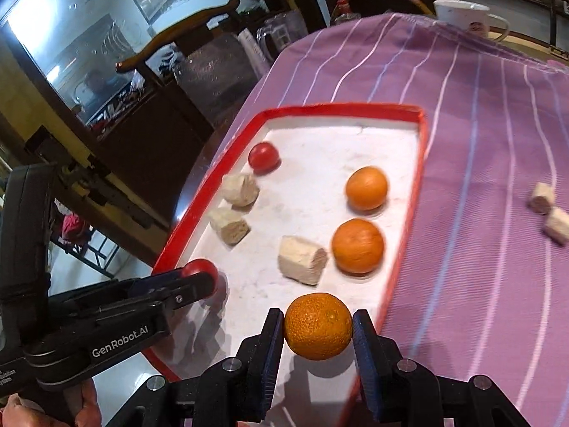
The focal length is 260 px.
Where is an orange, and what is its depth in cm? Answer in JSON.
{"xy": [319, 325], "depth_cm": 10.9}
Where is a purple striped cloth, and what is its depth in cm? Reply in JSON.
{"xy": [508, 136], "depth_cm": 19.0}
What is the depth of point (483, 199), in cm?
17.0
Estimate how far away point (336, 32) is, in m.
0.293
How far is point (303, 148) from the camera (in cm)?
26.4
